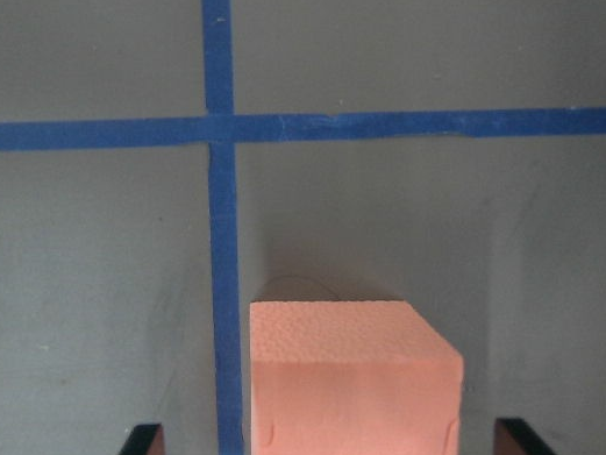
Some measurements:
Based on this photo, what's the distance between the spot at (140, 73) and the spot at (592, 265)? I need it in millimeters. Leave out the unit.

182

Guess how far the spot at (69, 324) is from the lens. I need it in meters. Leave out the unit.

0.197

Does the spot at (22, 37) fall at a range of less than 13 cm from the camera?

no

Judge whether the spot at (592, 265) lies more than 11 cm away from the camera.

yes

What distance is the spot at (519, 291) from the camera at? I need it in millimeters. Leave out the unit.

208

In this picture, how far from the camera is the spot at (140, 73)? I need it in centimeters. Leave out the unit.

18.8

